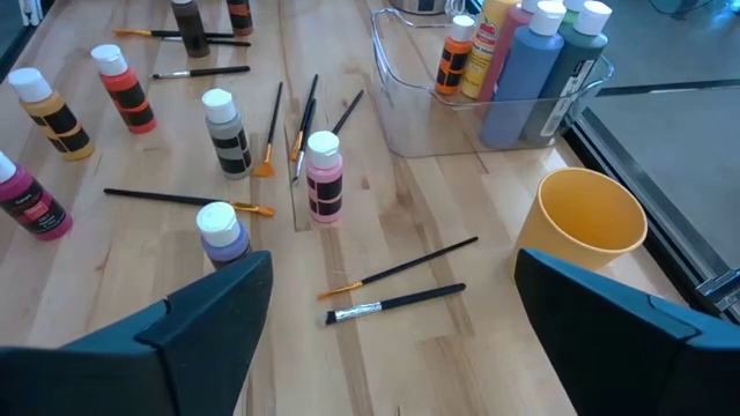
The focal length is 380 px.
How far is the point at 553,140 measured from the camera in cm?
47.3

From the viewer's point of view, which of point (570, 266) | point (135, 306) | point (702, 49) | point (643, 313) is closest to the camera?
point (643, 313)

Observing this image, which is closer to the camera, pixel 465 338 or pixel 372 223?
pixel 465 338

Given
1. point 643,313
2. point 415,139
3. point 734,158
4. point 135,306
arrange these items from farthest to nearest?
point 734,158, point 415,139, point 135,306, point 643,313

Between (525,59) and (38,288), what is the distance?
0.504 metres

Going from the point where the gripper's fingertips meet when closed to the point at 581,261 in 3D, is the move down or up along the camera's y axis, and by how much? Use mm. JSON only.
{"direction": "down", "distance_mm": 24}

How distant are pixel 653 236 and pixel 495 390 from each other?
244 mm

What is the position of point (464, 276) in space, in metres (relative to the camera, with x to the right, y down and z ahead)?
(0.093, 0.069, 0.361)

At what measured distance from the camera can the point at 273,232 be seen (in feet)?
1.241

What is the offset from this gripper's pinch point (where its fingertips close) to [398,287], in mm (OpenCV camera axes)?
(18, 58, 240)

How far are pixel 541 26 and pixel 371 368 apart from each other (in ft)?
1.148

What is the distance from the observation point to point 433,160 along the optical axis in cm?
45.5

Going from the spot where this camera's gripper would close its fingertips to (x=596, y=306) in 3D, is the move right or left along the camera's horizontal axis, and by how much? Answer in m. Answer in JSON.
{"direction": "right", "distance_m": 0.036}

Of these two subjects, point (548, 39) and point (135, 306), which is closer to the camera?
point (135, 306)

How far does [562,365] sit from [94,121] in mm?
553

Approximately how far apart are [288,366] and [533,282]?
25.4 cm

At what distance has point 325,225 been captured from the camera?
0.387 m

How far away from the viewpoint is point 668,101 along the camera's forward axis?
2050mm

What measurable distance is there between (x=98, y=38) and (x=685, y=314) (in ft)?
2.443

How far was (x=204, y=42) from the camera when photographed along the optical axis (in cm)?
55.2

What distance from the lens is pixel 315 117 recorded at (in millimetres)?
490

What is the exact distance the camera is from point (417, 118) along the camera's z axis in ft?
1.325

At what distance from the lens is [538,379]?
0.307m

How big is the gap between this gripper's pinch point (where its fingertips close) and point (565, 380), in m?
0.048

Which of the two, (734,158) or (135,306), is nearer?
(135,306)

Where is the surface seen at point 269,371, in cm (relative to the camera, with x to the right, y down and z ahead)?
(-7.8, 13.2, 29.8)

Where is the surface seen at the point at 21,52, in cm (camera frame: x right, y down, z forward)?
(-50.8, -22.4, 54.7)
